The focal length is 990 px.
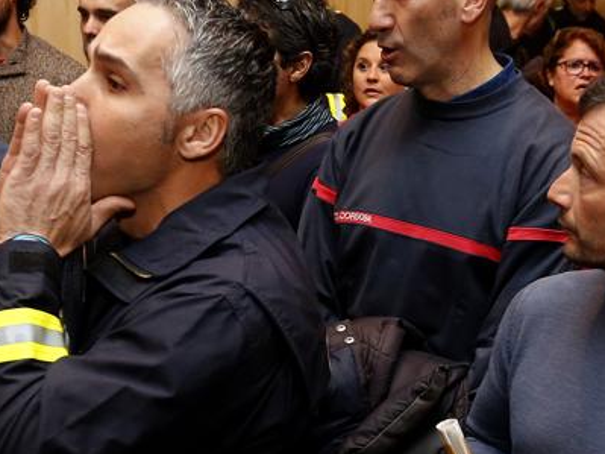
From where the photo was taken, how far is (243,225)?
54.9 inches

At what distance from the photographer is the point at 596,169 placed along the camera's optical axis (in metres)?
1.38

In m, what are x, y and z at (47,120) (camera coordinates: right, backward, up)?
(-0.34, -1.34, 0.14)

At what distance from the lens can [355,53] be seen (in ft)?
12.0

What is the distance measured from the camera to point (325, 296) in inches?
83.1

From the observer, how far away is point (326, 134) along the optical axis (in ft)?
8.63

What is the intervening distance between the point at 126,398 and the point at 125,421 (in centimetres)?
3

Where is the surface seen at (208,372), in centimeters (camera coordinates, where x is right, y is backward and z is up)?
(-12, -121, -18)

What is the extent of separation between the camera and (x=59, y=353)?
4.12 ft

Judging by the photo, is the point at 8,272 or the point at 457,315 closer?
the point at 8,272

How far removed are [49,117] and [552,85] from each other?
2.99m

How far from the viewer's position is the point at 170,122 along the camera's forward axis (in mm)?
1382

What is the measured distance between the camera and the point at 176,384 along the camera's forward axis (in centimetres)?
119

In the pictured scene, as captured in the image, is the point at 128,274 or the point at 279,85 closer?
the point at 128,274

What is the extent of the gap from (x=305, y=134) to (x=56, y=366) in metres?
1.52

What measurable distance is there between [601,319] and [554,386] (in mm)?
119

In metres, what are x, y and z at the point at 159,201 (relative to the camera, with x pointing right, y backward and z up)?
(-0.21, -1.43, 0.04)

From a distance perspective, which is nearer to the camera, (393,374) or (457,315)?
(393,374)

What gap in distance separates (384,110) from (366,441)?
984 mm

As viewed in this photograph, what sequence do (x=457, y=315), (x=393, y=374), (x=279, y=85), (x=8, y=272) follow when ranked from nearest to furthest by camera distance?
(x=8, y=272) < (x=393, y=374) < (x=457, y=315) < (x=279, y=85)

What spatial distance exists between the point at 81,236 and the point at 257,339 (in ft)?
0.97

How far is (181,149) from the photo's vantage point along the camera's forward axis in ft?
4.61

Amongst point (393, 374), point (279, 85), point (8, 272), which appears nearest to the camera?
point (8, 272)
